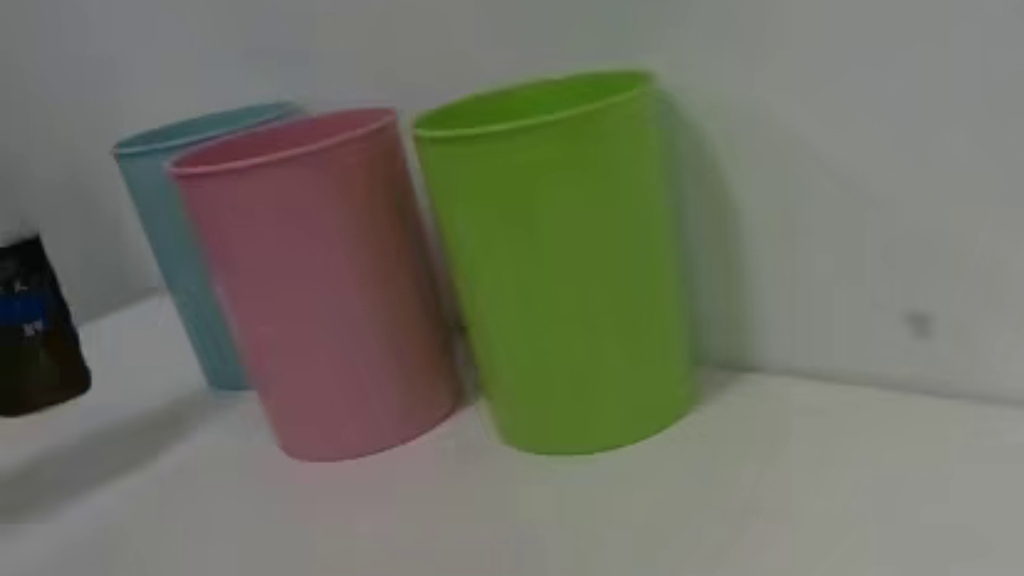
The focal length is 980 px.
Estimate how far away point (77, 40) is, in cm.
100.0
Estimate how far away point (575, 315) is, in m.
0.583
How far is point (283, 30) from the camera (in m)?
0.799
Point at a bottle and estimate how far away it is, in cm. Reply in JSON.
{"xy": [38, 347], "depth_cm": 85.7}
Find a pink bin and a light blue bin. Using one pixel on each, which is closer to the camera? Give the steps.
Pink bin: pixel (320, 258), depth ≈ 62.7 cm
Light blue bin: pixel (147, 159), depth ≈ 80.0 cm
Comparison: 62.7 < 80.0
Closer to the camera: pink bin
